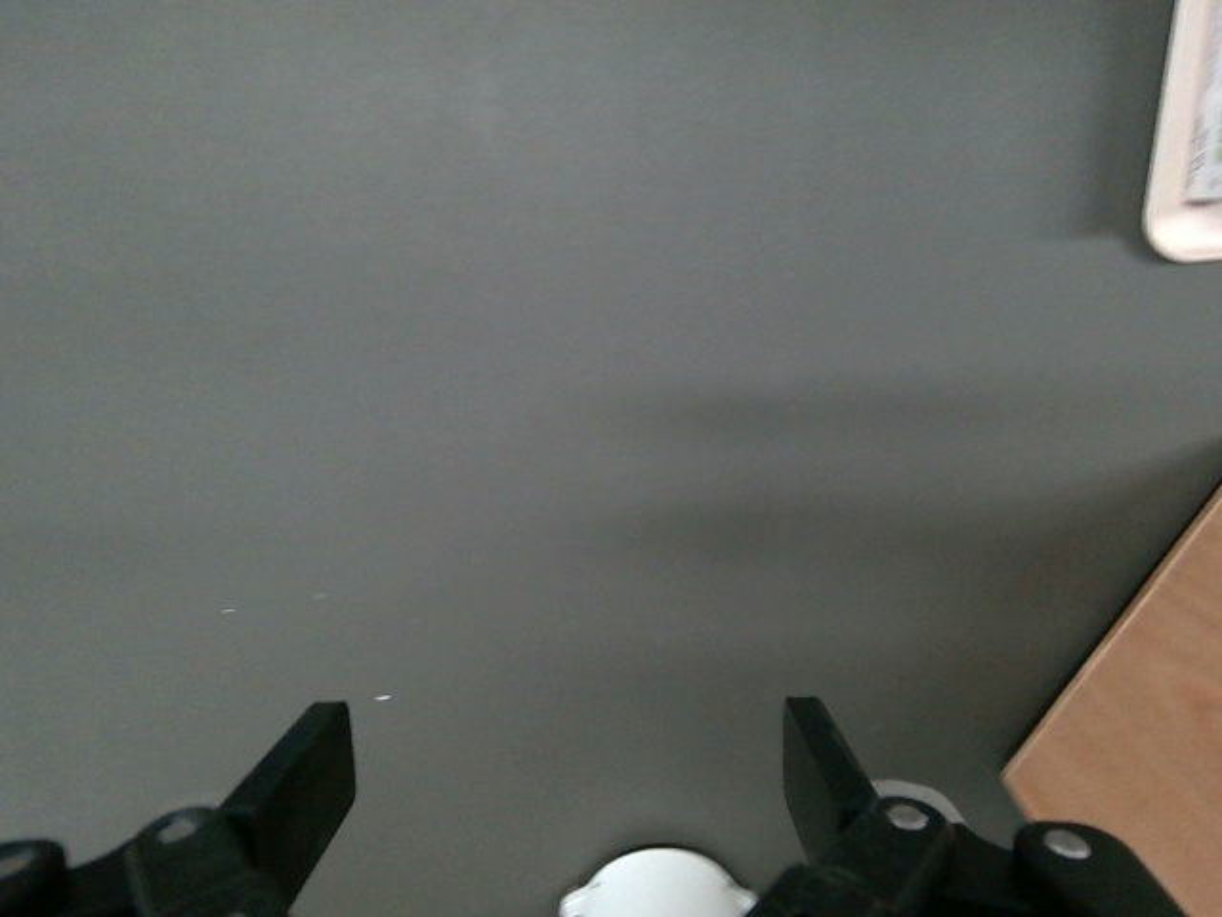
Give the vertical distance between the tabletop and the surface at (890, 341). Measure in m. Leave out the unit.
0.000
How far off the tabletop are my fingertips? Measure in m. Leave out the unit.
0.398
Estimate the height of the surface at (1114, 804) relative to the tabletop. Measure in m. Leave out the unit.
0.101
